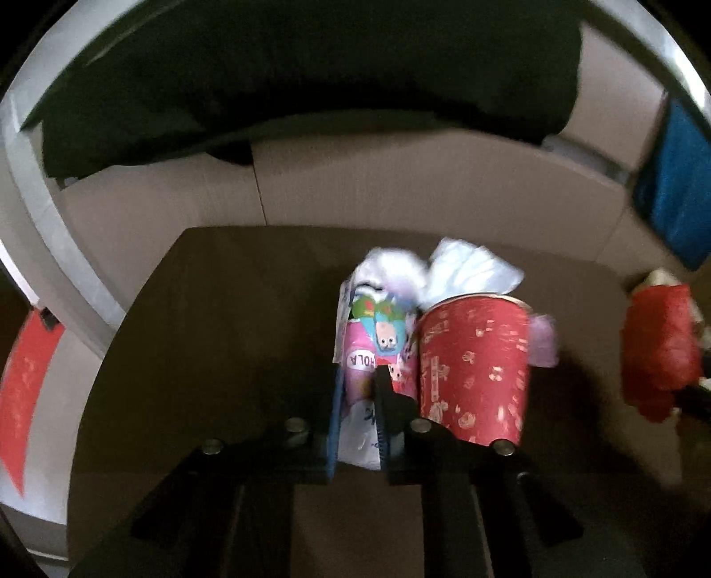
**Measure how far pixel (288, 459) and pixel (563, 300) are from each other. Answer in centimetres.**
28.4

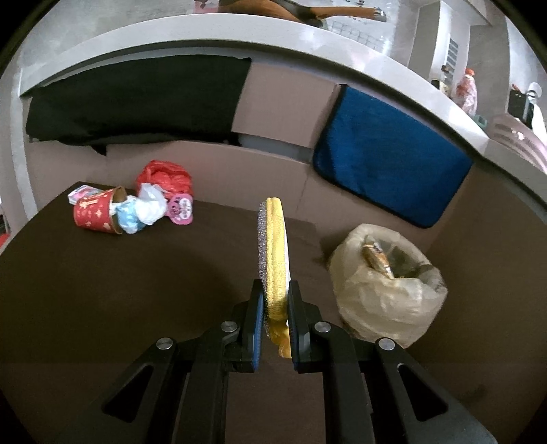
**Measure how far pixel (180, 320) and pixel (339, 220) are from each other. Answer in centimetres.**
35.3

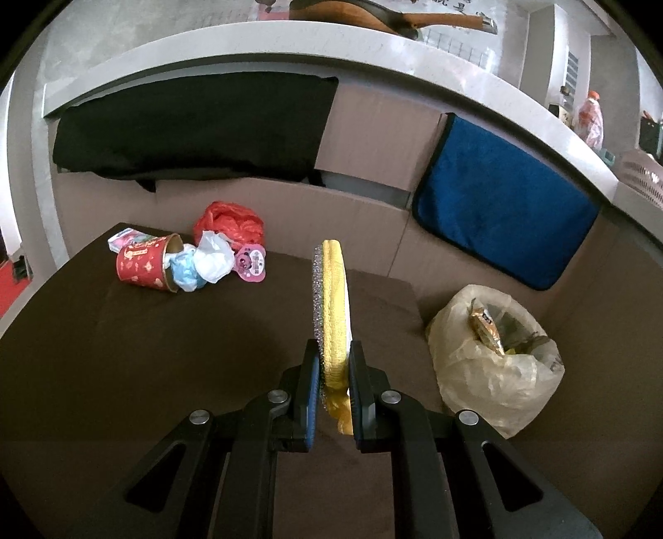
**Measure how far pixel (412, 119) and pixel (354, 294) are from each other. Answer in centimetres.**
25.8

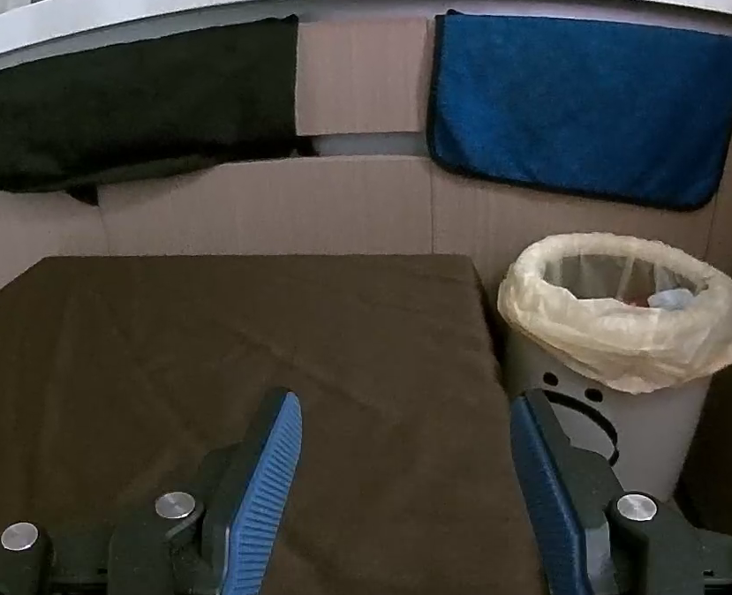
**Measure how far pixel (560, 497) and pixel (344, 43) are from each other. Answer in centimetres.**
56.0

